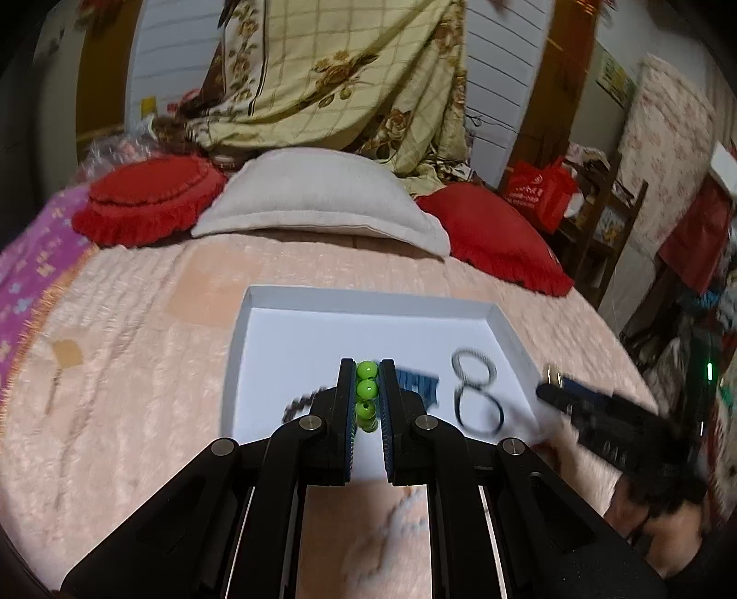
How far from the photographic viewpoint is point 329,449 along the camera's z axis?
69mm

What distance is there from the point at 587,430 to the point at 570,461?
18.1cm

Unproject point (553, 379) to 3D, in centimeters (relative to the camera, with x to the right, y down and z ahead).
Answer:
(16.5, 6.8, 20.1)

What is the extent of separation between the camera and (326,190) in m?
0.425

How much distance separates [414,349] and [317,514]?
0.687ft

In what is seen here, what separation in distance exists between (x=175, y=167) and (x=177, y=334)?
1.185 feet

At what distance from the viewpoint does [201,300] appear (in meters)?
0.303

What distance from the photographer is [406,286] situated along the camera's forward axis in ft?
1.378

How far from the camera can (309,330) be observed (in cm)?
31.3

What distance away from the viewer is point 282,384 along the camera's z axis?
254 millimetres

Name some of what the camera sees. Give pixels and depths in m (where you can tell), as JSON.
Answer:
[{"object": "black hair tie", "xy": [478, 413]}, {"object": "green bead bracelet", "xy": [366, 394]}, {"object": "white tray", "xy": [369, 295], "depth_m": 0.339}, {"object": "beige pillow", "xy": [323, 198], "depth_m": 0.422}]

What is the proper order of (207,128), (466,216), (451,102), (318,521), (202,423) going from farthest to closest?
1. (451,102)
2. (207,128)
3. (466,216)
4. (202,423)
5. (318,521)

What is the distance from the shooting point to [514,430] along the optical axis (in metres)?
0.262

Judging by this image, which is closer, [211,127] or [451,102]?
[211,127]

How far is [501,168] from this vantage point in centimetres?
117.3

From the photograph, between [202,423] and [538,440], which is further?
[538,440]

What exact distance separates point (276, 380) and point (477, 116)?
4.183ft

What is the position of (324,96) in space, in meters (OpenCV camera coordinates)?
(-0.135, -0.679, 0.753)
